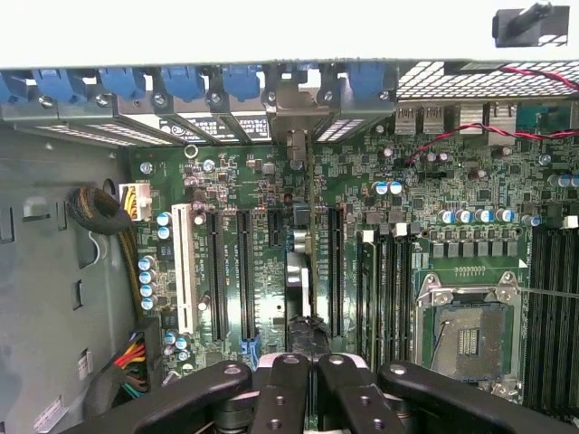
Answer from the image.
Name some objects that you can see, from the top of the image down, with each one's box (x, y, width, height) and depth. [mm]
blue plastic clip: [346, 61, 40, 39]; 117 mm
blue plastic clip: [223, 64, 37, 38]; 118 mm
blue plastic clip: [161, 66, 44, 36]; 117 mm
blue plastic clip: [99, 67, 47, 33]; 118 mm
blue plastic clip: [33, 69, 55, 35]; 117 mm
green motherboard: [129, 130, 450, 271]; 248 mm
white expansion slot: [171, 204, 26, 131]; 230 mm
black expansion slot: [327, 208, 17, 129]; 235 mm
black expansion slot: [267, 210, 17, 38]; 239 mm
black memory slot: [236, 211, 20, 129]; 237 mm
black memory slot: [206, 212, 22, 129]; 247 mm
black expansion slot: [523, 227, 56, 193]; 256 mm
black memory slot: [397, 237, 16, 124]; 244 mm
colorful wire bundle: [114, 338, 33, 61]; 217 mm

